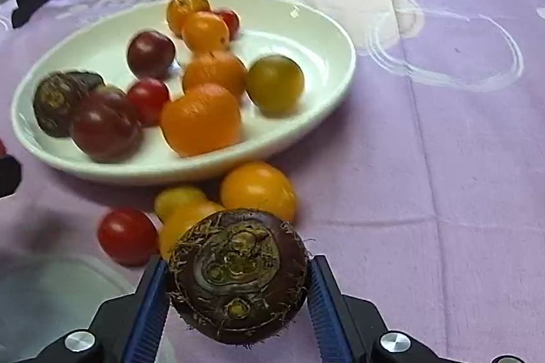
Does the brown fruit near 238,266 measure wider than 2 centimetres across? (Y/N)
Y.

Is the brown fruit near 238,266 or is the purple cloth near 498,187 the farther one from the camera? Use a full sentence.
Of the brown fruit near 238,266 and the purple cloth near 498,187, the more distant from the viewpoint is the purple cloth.

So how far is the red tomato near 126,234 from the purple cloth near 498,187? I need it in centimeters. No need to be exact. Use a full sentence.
The red tomato near 126,234 and the purple cloth near 498,187 are 21 centimetres apart.

